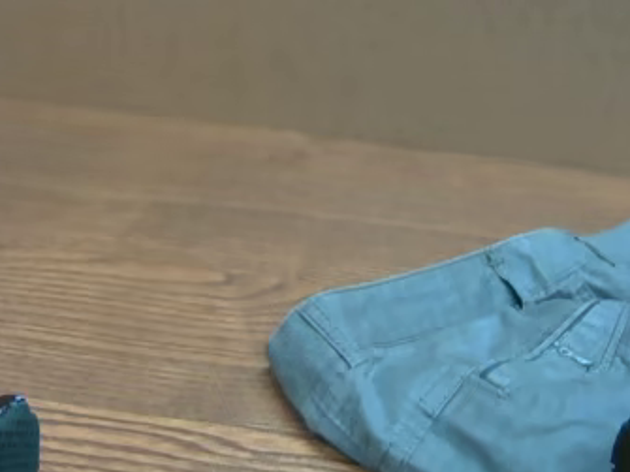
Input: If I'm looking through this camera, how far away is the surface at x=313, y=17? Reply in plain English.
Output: The picture puts the surface at x=313, y=17 at a depth of 54.6cm.
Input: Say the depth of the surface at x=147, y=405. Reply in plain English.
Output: Relative to the camera, the surface at x=147, y=405 sits at a depth of 30.8cm.
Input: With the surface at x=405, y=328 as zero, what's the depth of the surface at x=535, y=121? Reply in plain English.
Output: The front-to-back separation from the surface at x=405, y=328 back to the surface at x=535, y=121 is 24.4cm.
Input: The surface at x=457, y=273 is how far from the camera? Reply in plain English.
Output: Looking through the camera, the surface at x=457, y=273 is about 38.3cm away.
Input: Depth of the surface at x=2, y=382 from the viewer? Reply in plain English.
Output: The depth at the surface at x=2, y=382 is 31.1cm.
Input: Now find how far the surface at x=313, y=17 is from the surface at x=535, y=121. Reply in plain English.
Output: Going straight from the surface at x=535, y=121 to the surface at x=313, y=17 covers 23.5cm.
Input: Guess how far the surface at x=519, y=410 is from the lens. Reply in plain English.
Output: The surface at x=519, y=410 is at a depth of 27.3cm.
